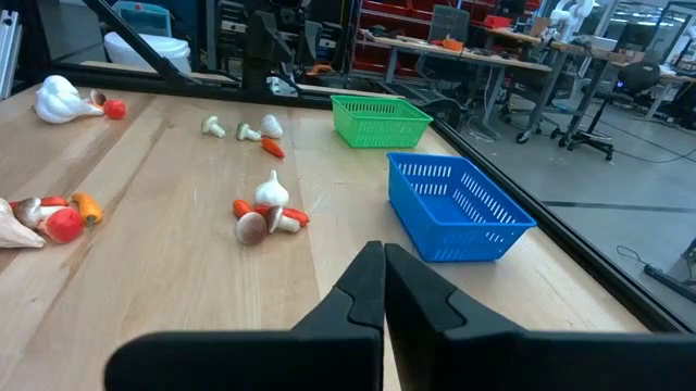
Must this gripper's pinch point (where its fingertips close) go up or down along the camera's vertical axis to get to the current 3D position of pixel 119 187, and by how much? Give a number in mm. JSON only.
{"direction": "up", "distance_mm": 29}

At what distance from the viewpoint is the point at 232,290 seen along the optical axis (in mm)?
284

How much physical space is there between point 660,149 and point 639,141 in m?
0.209

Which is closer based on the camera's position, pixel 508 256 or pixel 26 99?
pixel 508 256

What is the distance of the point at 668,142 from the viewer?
4150mm

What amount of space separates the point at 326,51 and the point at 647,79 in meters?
3.593

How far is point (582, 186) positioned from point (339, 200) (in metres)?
3.061

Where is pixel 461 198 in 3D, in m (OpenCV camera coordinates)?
(0.145, 0.002, 0.450)

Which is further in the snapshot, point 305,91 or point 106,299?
point 305,91

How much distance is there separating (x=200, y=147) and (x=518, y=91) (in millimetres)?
3764

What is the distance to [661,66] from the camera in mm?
3246

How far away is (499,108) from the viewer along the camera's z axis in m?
4.014

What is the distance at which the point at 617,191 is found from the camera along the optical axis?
112.72 inches

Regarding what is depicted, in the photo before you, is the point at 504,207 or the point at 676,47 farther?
the point at 676,47

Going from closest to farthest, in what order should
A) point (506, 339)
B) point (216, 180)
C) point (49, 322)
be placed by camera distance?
point (506, 339), point (49, 322), point (216, 180)

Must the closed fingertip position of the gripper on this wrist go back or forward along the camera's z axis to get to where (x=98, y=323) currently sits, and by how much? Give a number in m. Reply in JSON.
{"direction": "forward", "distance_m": 0.130}

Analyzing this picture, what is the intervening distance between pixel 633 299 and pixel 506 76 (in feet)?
12.615

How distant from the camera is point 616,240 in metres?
2.172

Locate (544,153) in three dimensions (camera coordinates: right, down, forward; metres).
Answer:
(1.884, -0.415, 3.373)

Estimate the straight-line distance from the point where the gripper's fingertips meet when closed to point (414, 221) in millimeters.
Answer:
261

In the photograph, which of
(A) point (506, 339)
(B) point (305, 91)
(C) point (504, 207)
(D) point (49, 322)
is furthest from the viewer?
(B) point (305, 91)

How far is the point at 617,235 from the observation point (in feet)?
7.359

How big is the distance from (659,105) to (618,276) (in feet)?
17.387

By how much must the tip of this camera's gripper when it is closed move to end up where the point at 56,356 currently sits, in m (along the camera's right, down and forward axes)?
(-0.190, 0.080, 0.106)

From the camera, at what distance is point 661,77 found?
126.24 inches

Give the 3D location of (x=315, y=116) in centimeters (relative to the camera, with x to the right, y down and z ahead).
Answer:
(-6.2, -15.5, 68.4)

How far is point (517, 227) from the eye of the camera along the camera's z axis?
334 mm
